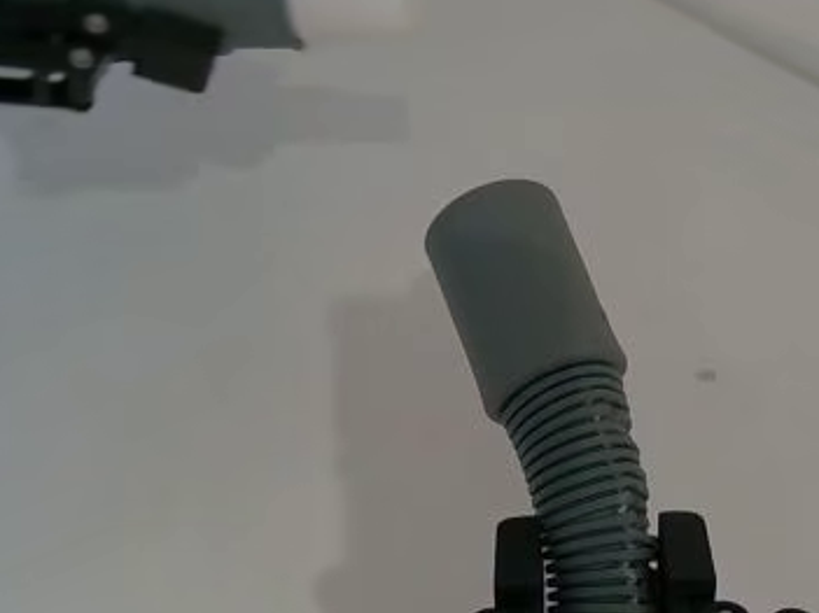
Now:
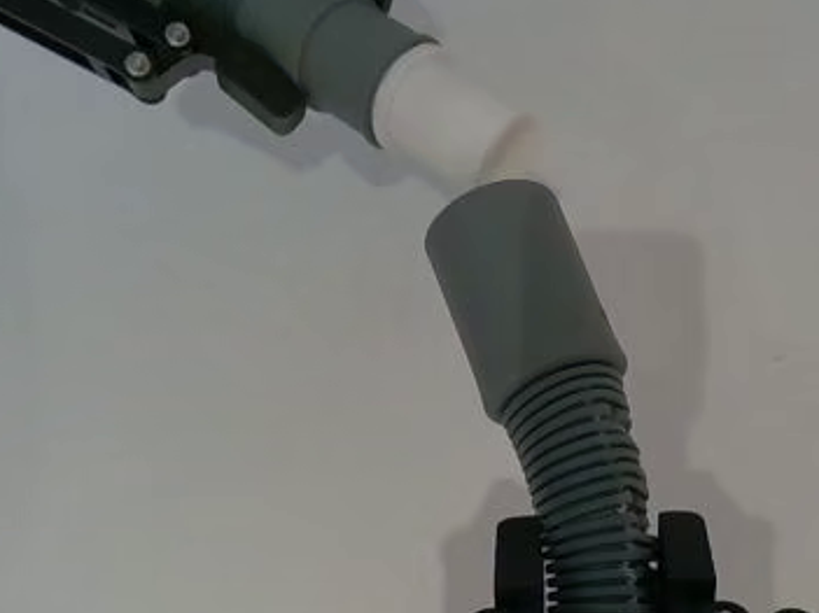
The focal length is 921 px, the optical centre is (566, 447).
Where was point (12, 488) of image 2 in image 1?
out of view
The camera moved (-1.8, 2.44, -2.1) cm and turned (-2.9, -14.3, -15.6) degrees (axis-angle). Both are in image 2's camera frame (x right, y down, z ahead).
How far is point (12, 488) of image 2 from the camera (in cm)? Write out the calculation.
Match in image 1: out of view, so can't triangulate
Depth by eye ≈ 27.3 cm
